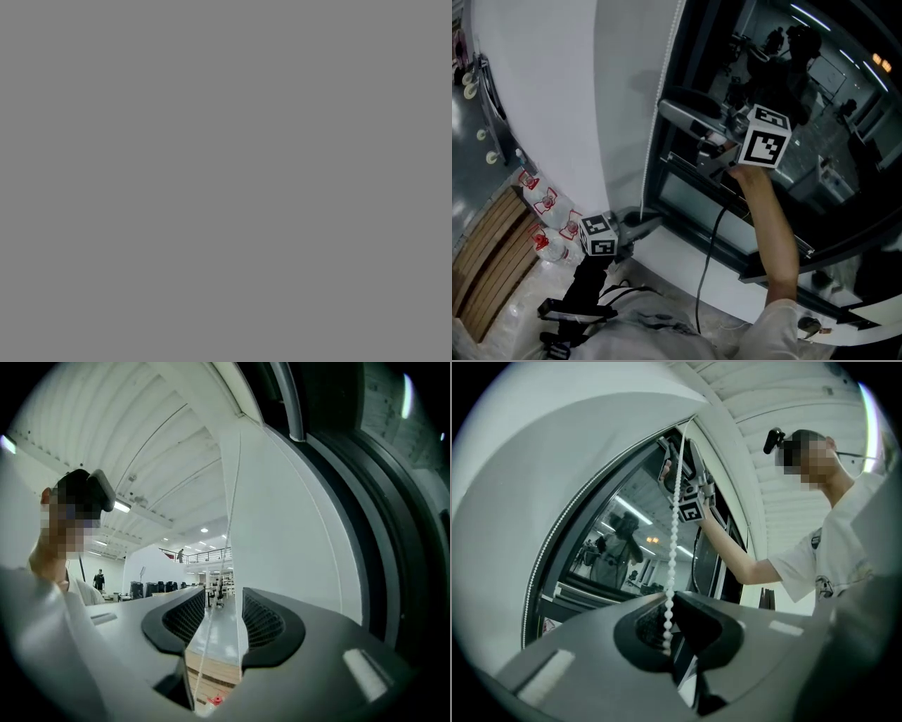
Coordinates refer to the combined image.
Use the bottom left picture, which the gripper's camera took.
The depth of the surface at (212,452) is 1007 mm.
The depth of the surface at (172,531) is 2243 mm.
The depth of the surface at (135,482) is 1178 mm.
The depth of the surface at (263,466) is 236 mm.
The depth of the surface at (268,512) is 204 mm.
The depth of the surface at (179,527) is 2127 mm.
